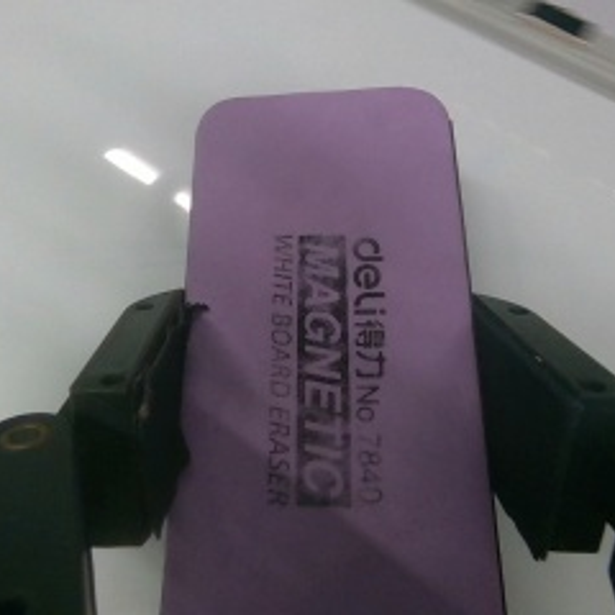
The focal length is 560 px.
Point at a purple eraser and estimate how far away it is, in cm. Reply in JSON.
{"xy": [331, 521], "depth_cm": 7.7}
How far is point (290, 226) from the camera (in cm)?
9.0
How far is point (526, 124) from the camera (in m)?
0.15
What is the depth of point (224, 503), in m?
0.08
